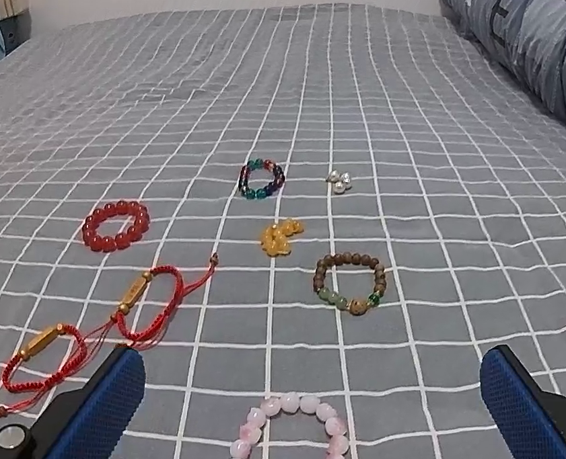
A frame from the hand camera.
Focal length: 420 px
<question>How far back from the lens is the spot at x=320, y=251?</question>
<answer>0.346 meters</answer>
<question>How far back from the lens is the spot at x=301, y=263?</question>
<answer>0.336 meters</answer>
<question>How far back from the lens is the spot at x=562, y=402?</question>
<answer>0.073 meters</answer>
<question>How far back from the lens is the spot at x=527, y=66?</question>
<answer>0.689 meters</answer>
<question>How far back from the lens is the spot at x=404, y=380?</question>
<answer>0.245 meters</answer>
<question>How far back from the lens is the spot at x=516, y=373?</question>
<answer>0.088 meters</answer>
